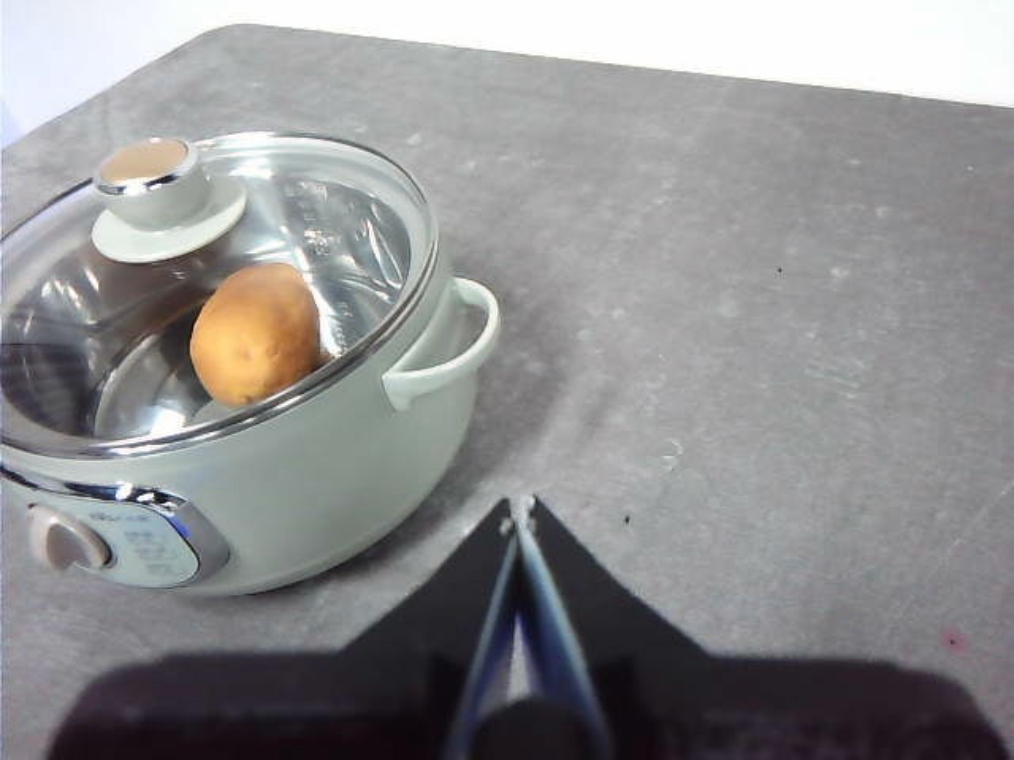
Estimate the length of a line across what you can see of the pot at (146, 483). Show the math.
Physical size ≈ 25.9 cm
Edges: (250, 133), (250, 591)
Apparent size = 591 − 133 = 458 px
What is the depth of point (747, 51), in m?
0.710
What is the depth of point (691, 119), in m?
0.678
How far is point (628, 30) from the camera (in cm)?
74.6
